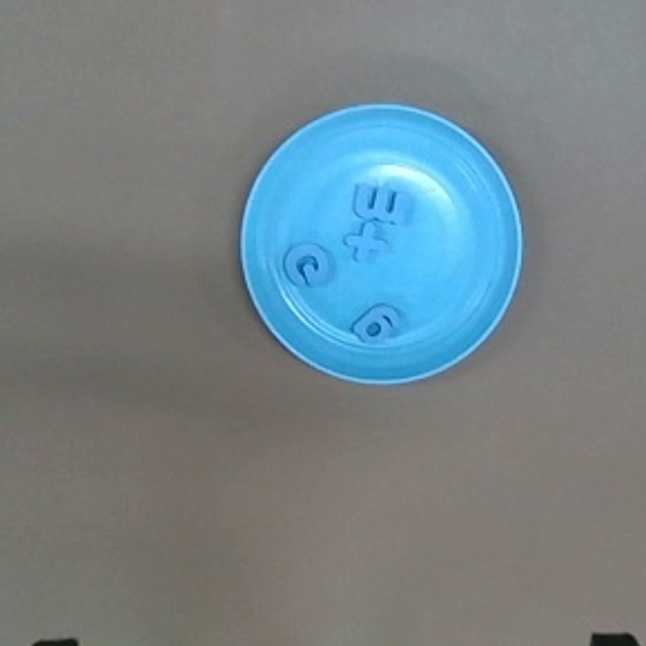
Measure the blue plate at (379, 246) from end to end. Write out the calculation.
Real size ≈ 19.5 cm
Opposite edges: (241, 243), (520, 243)
Size in pixels = 520 - 241 = 279 px
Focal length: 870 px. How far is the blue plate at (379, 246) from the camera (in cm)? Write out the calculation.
Distance = focal length * real size / size in pixels = 870 * 19.5 / 279 = 60.8 cm
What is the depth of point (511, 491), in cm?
67.3
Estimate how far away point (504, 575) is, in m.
0.69
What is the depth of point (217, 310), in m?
0.64
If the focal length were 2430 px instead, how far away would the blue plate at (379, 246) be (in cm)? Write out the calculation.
Distance = focal length * real size / size in pixels = 2430 * 19.5 / 279 = 169.8 cm
